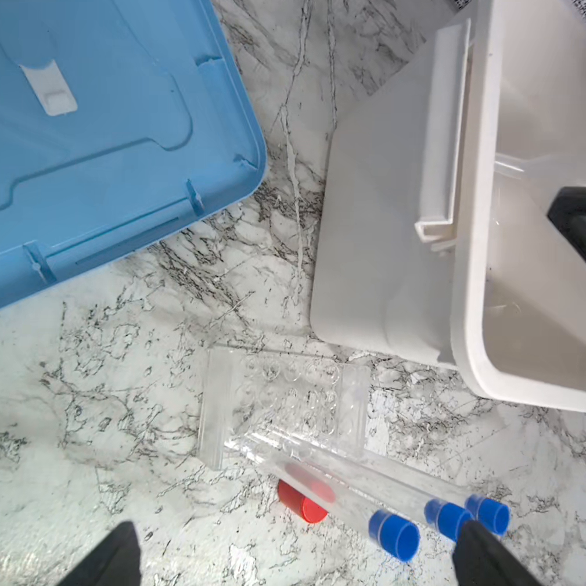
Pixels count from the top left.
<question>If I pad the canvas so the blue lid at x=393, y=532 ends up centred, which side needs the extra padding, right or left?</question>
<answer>Right</answer>
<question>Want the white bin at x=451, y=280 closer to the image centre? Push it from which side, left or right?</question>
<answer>Right</answer>
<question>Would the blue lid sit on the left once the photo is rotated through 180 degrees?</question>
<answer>Yes</answer>
